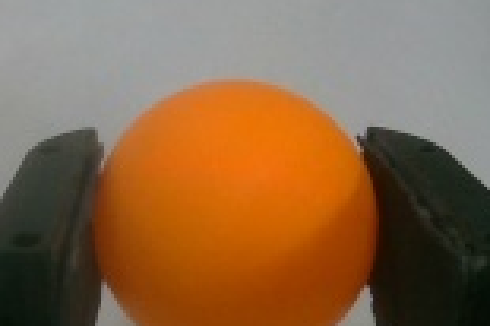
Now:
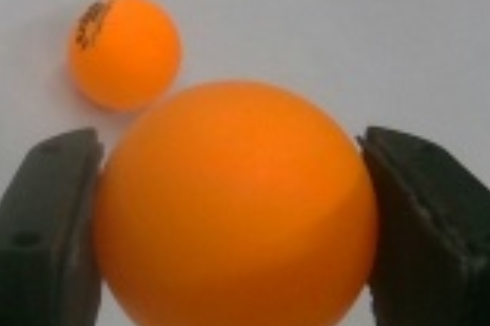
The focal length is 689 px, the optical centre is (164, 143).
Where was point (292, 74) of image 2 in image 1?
[124, 22]
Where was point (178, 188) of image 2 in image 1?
moved
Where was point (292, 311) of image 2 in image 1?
on the gripper
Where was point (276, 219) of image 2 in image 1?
moved
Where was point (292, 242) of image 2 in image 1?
moved
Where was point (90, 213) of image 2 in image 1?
on the gripper
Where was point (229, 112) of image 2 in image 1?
moved
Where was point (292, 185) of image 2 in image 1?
moved
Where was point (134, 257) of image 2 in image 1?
on the gripper
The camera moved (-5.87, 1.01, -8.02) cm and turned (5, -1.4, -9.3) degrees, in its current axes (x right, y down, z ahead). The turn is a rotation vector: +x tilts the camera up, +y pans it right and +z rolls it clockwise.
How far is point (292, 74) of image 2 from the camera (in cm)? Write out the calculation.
Same point in image 1: (124, 22)
Lens distortion: small
With the camera's turn undone = (124, 22) rotated by (-5, 1.4, 9.3) degrees = (156, 80)
Disparity in x = 156 − 292 = -136 px
Pixels from centre = 156 − 164 = -8 px
Depth = (focal length × move right − pixels from centre × move ahead) / disparity = (689 × (-5.87) − (-8) × (-8.02)) / (-136) = (-4044.43 − 64.16) / (-136) = -4108.59 / (-136) = 30.2 cm
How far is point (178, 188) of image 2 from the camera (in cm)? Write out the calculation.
Same point in image 1: it moved, so can't triangulate
Depth ≈ 8.3 cm
